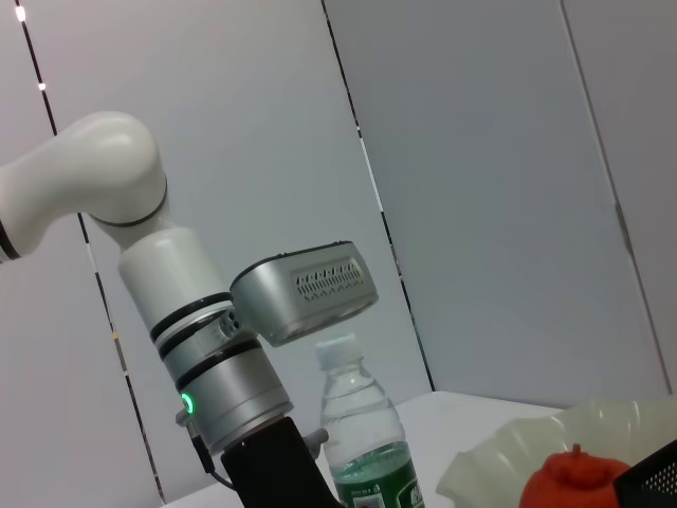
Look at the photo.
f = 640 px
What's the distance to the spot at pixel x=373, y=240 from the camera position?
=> Somewhere near 957 mm.
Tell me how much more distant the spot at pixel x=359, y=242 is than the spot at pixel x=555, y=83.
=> About 322 mm.
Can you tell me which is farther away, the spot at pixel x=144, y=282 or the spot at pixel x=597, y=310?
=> Looks like the spot at pixel x=597, y=310.
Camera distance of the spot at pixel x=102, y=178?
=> Around 382 mm.
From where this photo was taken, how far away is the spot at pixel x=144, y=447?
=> Around 821 mm.
